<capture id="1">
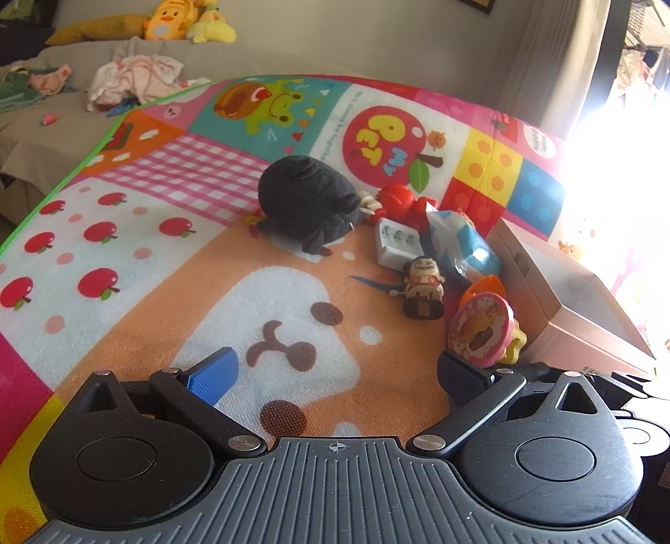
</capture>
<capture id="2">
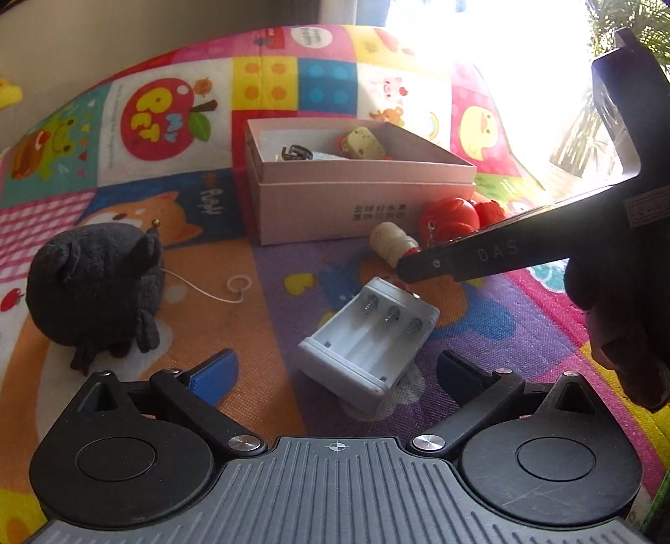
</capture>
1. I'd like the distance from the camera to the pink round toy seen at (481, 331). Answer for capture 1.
19.6 centimetres.
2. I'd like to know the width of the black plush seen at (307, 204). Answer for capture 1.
Looks like 9.0 centimetres.
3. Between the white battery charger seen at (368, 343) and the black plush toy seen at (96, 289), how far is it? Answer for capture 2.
About 14.2 centimetres.
